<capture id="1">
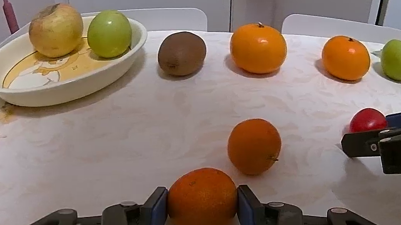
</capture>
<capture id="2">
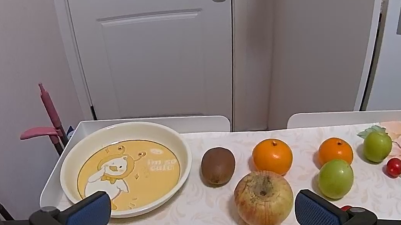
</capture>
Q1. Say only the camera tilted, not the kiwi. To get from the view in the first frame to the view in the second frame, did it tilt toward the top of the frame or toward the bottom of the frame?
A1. toward the top of the frame

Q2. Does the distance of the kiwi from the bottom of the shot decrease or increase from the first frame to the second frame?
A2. decrease

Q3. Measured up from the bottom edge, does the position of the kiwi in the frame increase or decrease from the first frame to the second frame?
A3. decrease

